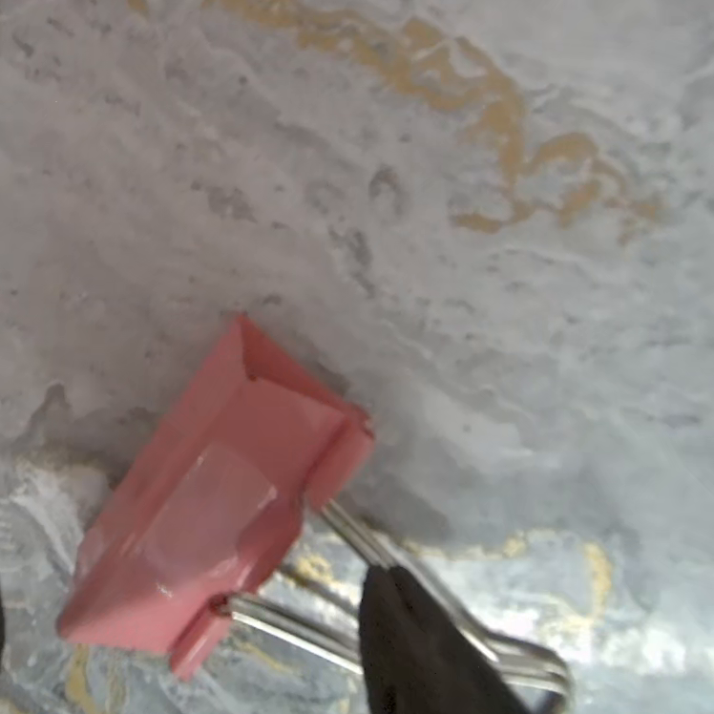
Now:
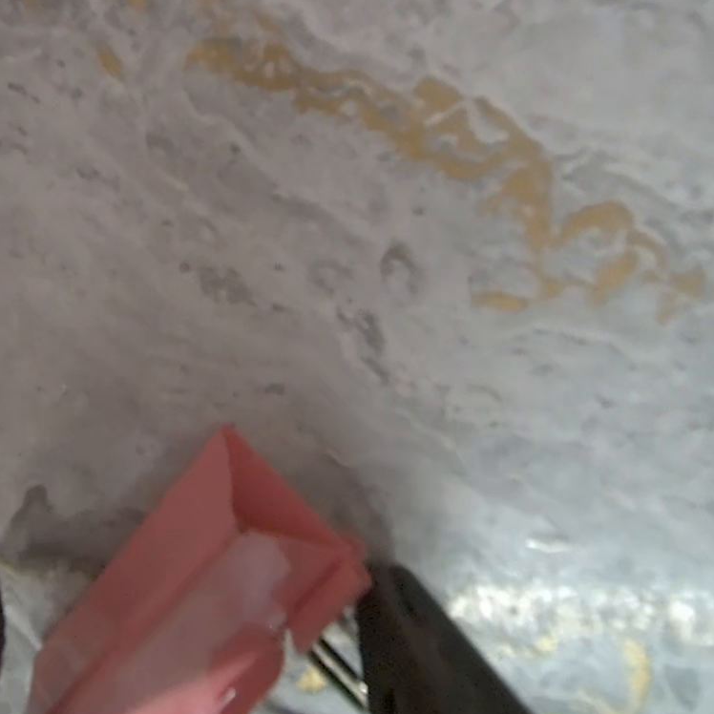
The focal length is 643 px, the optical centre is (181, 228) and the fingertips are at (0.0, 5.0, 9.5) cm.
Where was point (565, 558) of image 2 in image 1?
[533, 466]
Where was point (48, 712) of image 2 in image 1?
[86, 584]
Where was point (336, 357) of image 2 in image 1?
[328, 271]
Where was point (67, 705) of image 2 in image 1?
[103, 580]
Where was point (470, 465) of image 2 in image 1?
[446, 375]
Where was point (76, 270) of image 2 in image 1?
[99, 187]
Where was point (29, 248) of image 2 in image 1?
[58, 166]
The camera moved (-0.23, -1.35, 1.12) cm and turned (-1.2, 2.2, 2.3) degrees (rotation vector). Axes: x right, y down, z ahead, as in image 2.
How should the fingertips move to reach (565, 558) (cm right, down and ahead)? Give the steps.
Match in image 1: (533, 466)
Lens distortion: small
Corrected for the turn = (533, 466) rotated by (1.2, -2.2, -2.3) degrees = (508, 433)
Parallax in y = 433 − 558 = -125 px
Pixels from centre = 433 − 228 = 205 px
Depth = (focal length × move down − pixels from centre × move ahead) / parallax = (643 × (-1.35) − 205 × 1.12) / (-125) = (-868.05 − 229.6) / (-125) = -1097.65 / (-125) = 8.8 cm
Right of the camera ≈ 5.3 cm
Down from the camera ≈ 4.2 cm
From the fingertips = (right, down, depth) − fingertips = (5.3, 4.2, 8.8) − (0.0, 5.0, 9.5) = (5.3, -0.8, -0.7) cm
Between the fingers? no
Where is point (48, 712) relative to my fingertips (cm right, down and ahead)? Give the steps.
Match in image 1: (86, 584)
Lens distortion: small
Corrected for the turn = (86, 584) rotated by (1.2, -2.2, -2.3) degrees = (76, 573)
Parallax in y = 573 − 712 = -139 px
Pixels from centre = 573 − 228 = 345 px
Depth = (focal length × move down − pixels from centre × move ahead) / parallax = (643 × (-1.35) − 345 × 1.12) / (-139) = (-868.05 − 386.4) / (-139) = -1254.45 / (-139) = 9.0 cm
Right of the camera ≈ -1.9 cm
Down from the camera ≈ 6.3 cm
From the fingertips = (right, down, depth) − fingertips = (-1.9, 6.3, 9.0) − (0.0, 5.0, 9.5) = (-1.9, 1.3, -0.5) cm
Between the fingers? yes
